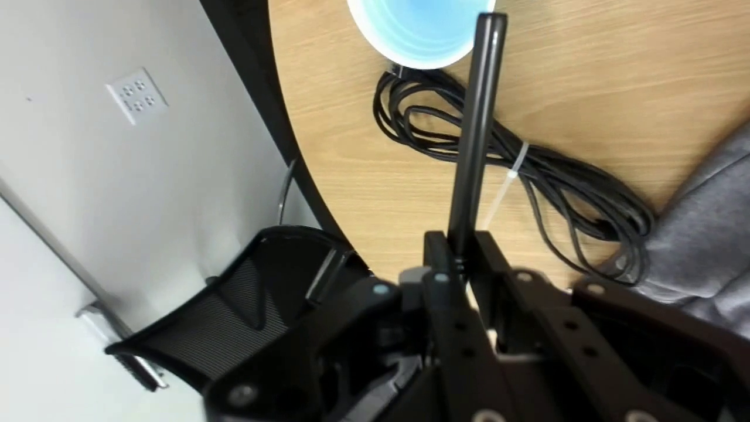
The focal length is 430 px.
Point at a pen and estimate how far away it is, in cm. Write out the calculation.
Position in the image: (477, 118)
Opposite edges: (459, 138), (488, 142)
Size in the image = √((488 − 459)² + (142 − 138)²) = 29 px
True size ≈ 1.0 cm
Depth = focal length × true size / size in the image = 430 × 1.0 / 29 = 14.8 cm
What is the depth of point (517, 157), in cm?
37.5
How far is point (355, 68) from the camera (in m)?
0.443
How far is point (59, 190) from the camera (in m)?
1.117
